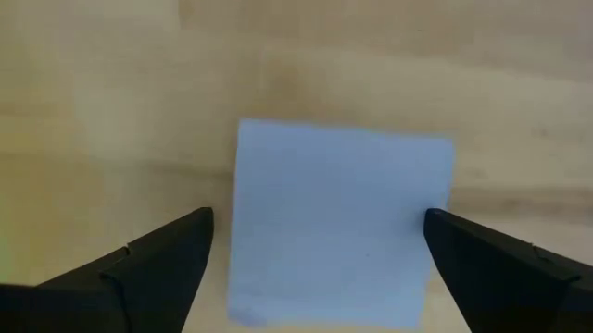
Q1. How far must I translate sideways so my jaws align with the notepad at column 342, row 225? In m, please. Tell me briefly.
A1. 0.007 metres to the right, roughly.

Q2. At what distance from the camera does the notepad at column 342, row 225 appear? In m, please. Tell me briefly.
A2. 0.113 metres.

